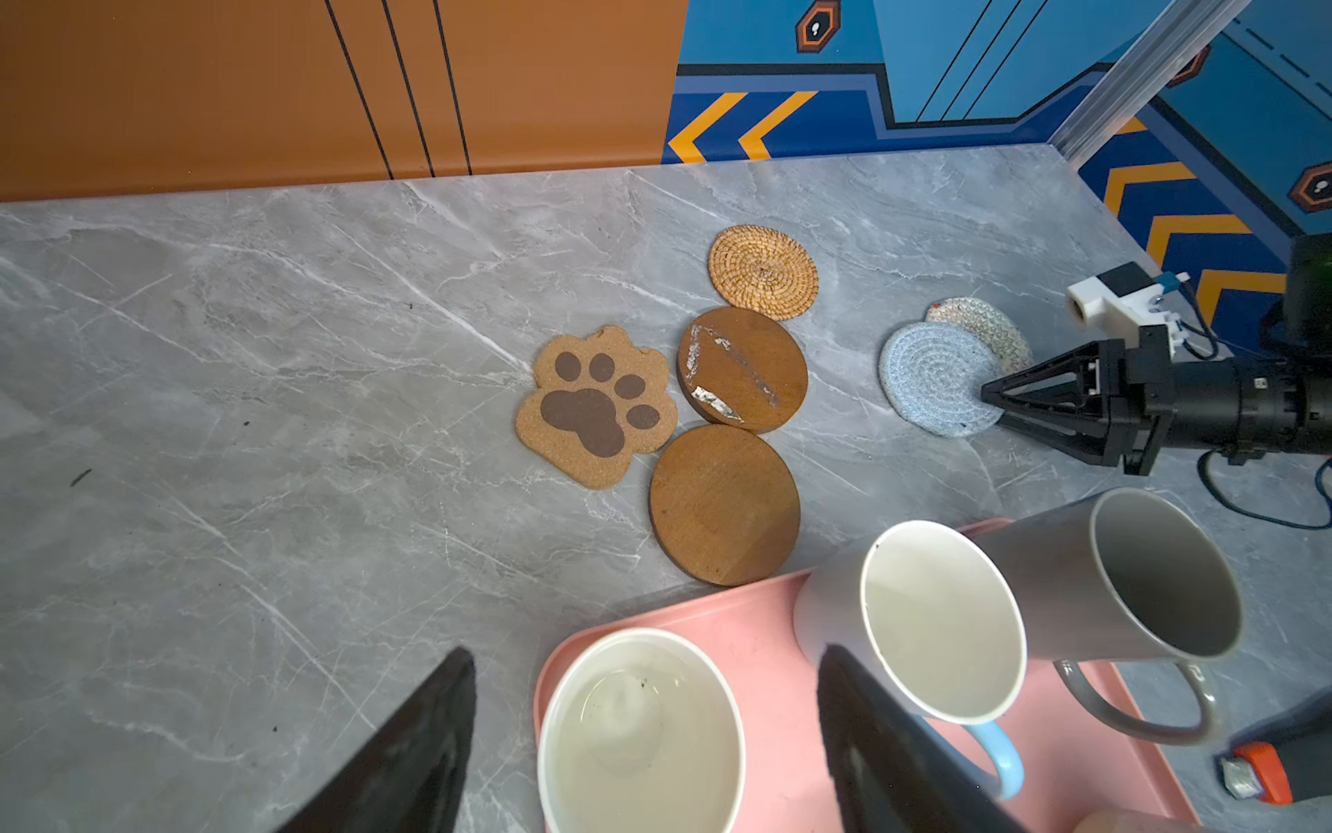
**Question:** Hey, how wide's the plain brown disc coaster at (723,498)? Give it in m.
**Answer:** 0.110 m

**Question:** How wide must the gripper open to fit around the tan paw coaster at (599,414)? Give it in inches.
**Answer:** 4.4 in

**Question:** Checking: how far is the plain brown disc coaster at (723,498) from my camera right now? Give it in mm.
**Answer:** 333 mm

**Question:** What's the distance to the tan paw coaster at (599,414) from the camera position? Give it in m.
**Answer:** 0.350 m

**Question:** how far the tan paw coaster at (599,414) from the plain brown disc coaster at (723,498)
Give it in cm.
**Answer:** 10.8 cm

